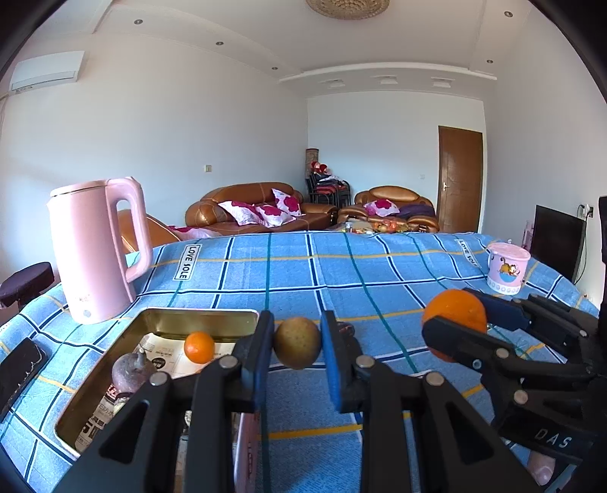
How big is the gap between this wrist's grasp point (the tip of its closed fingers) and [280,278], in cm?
25.4

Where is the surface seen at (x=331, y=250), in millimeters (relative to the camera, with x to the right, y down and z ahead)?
(66, -18, 444)

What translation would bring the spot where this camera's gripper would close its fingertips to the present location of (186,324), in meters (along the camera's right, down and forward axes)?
(-0.129, 0.042, 0.113)

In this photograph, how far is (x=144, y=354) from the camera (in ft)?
0.499

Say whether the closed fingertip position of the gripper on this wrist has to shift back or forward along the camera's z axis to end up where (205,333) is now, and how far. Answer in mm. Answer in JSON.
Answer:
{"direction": "forward", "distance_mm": 95}

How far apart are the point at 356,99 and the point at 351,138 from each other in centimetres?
86.1

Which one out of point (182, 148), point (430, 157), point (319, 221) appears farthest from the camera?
point (430, 157)

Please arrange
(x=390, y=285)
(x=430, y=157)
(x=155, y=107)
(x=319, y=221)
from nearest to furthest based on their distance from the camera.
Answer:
1. (x=390, y=285)
2. (x=155, y=107)
3. (x=319, y=221)
4. (x=430, y=157)

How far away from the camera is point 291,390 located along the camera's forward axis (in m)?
0.188

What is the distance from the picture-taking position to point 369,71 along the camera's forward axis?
2693 mm

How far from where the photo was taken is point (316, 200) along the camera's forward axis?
4.054 m

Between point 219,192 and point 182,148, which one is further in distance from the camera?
point 219,192

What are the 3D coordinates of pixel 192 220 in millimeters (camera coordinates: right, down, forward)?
(-1131, -423, 2306)

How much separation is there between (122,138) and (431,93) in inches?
188.60

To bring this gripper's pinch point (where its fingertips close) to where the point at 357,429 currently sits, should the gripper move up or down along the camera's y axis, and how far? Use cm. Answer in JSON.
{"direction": "down", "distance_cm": 10.1}

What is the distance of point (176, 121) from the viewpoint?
6.512 ft

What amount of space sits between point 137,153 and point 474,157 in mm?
4993

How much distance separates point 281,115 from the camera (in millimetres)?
3512

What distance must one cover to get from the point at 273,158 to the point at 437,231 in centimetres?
280.1

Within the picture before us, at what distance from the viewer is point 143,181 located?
1.855 m

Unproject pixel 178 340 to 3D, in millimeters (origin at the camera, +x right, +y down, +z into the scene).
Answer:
(-145, 99, 245)

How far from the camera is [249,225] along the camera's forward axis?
7.163 feet

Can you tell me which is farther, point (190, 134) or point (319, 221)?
point (319, 221)

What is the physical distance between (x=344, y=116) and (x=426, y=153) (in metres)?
1.725

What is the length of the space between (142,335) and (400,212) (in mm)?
3574

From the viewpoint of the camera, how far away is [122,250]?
306 millimetres

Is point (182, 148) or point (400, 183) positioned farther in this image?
point (400, 183)
